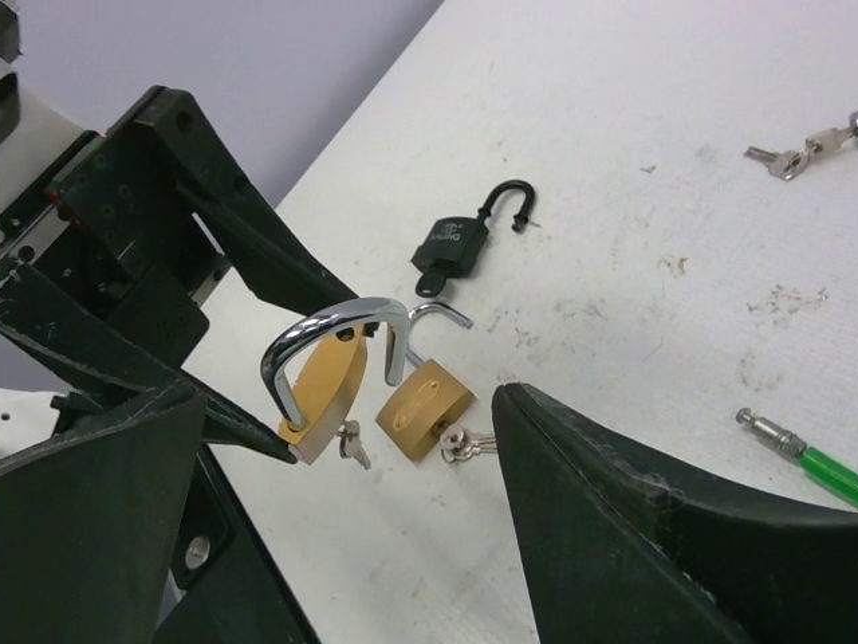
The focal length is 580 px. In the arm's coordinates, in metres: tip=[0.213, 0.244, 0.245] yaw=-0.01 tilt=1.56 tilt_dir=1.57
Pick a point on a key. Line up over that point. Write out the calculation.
Key: pixel (788, 161)
Spot straight below the gripper: (636, 594)
Error right in the picture ≈ 0.168 m
Error up in the picture ≈ 0.233 m
Picture right, in the arm's axes = (cos(yaw), sin(yaw)) = (cos(-0.01), sin(-0.01)) = (1.000, -0.010)
Picture up, in the arm's axes = (-sin(yaw), cos(yaw)) = (0.010, 1.000)
Move = error right × picture right + error up × picture up = 0.168 × (1.000, -0.010) + 0.233 × (0.010, 1.000) = (0.170, 0.231) m
Goal = tip + move = (0.213, 0.244) + (0.170, 0.231) = (0.383, 0.475) m
Distance to move = √(0.170² + 0.231²) = 0.287 m
Lined up before moving (within 0.02 m)? 0.287 ≥ 0.02, so no
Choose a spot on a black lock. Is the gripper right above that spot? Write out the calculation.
Black lock: pixel (445, 255)
Spot straight below the gripper: (636, 594)
Error right in the picture ≈ -0.069 m
Error up in the picture ≈ 0.271 m
Picture right, in the arm's axes = (cos(yaw), sin(yaw)) = (cos(-0.01), sin(-0.01)) = (1.000, -0.010)
Picture up, in the arm's axes = (-sin(yaw), cos(yaw)) = (0.010, 1.000)
Move = error right × picture right + error up × picture up = -0.069 × (1.000, -0.010) + 0.271 × (0.010, 1.000) = (-0.066, 0.272) m
Goal = tip + move = (0.213, 0.244) + (-0.066, 0.272) = (0.147, 0.516) m
Distance to move = √((-0.066)² + 0.272²) = 0.280 m
Lined up (within 0.02 m)? 0.280 ≥ 0.02, so no
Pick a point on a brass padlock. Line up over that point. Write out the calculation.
Brass padlock: pixel (429, 401)
Spot straight below the gripper: (636, 594)
Error right in the picture ≈ -0.102 m
Error up in the picture ≈ 0.147 m
Picture right, in the arm's axes = (cos(yaw), sin(yaw)) = (cos(-0.01), sin(-0.01)) = (1.000, -0.010)
Picture up, in the arm's axes = (-sin(yaw), cos(yaw)) = (0.010, 1.000)
Move = error right × picture right + error up × picture up = -0.102 × (1.000, -0.010) + 0.147 × (0.010, 1.000) = (-0.101, 0.148) m
Goal = tip + move = (0.213, 0.244) + (-0.101, 0.148) = (0.112, 0.392) m
Distance to move = √((-0.101)² + 0.148²) = 0.179 m
Lined up before moving (within 0.02 m)? 0.179 ≥ 0.02, so no
